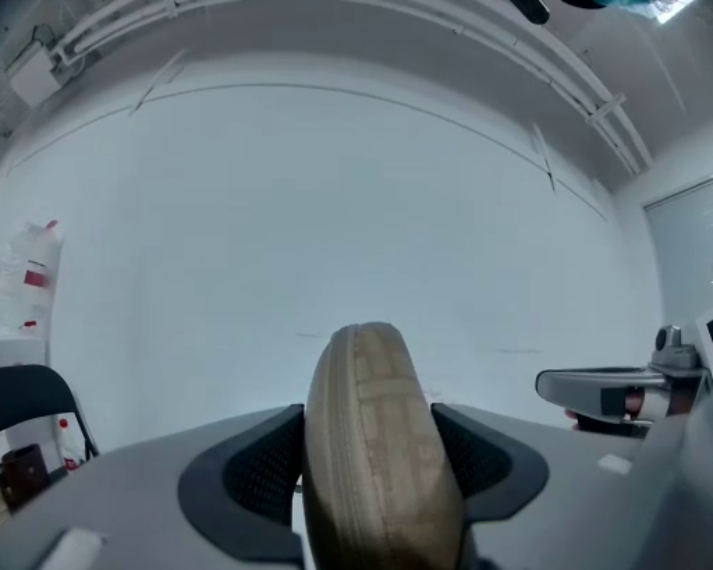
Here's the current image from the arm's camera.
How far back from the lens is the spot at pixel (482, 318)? Approximately 25.8 inches.
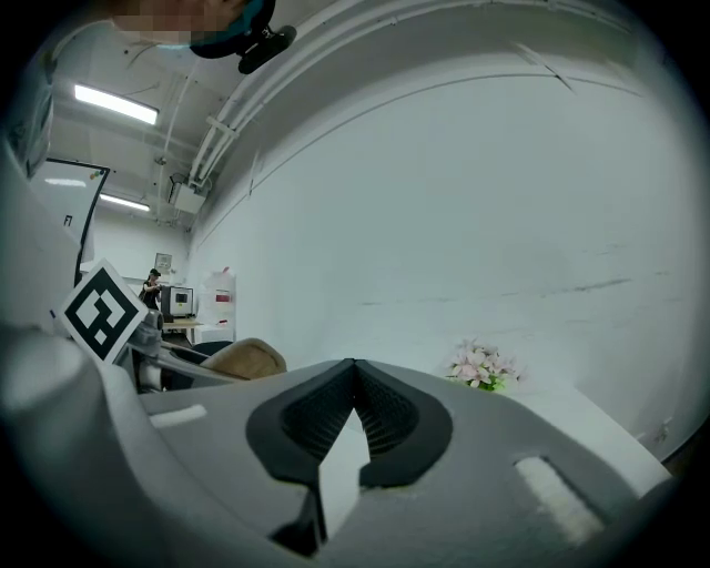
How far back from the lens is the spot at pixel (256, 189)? Approximately 47.4 inches.
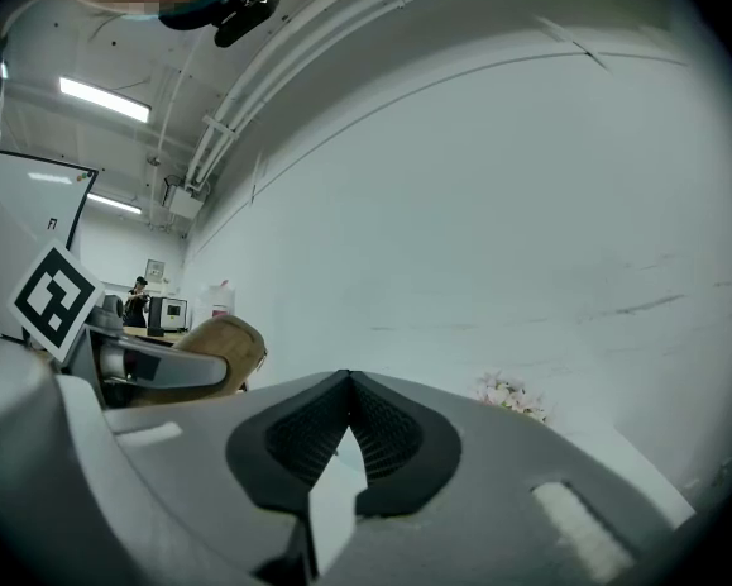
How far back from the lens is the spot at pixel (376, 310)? Approximately 24.7 inches.
